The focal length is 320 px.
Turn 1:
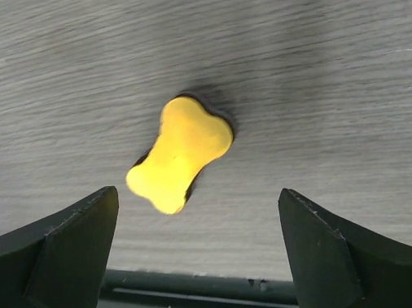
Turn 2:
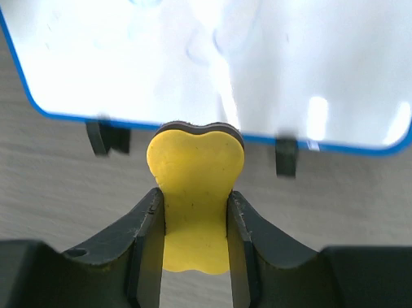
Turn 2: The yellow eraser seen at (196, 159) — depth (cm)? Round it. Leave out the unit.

13

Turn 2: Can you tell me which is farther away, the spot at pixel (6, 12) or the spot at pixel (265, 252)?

spot at pixel (6, 12)

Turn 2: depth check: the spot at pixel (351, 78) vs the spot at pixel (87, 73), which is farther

spot at pixel (87, 73)

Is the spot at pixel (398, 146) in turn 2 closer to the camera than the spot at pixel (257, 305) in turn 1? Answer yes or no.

Yes.

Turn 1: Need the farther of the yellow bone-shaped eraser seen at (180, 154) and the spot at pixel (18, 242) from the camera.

yellow bone-shaped eraser seen at (180, 154)

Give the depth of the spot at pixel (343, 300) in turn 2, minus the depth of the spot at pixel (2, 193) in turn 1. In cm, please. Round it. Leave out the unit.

-23

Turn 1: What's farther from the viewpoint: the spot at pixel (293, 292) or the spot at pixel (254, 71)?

spot at pixel (293, 292)

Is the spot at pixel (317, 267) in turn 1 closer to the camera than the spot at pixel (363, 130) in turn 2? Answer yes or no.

Yes.

